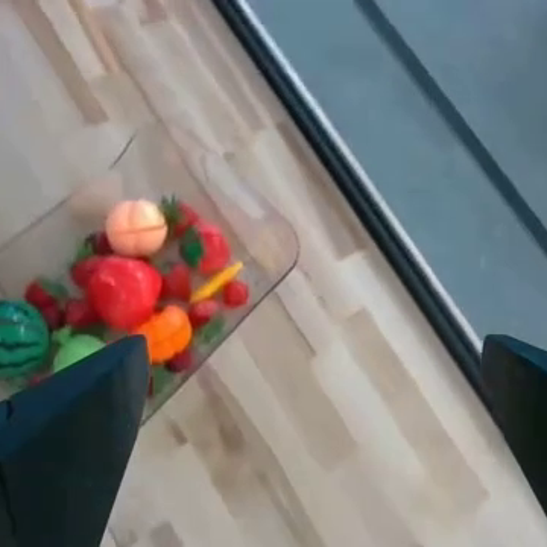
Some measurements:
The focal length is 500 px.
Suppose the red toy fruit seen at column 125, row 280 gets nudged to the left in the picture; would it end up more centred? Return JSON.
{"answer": "no"}
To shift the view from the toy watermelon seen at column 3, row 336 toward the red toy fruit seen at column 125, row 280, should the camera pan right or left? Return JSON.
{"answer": "right"}
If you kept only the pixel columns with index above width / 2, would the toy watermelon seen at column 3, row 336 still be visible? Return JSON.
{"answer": "no"}
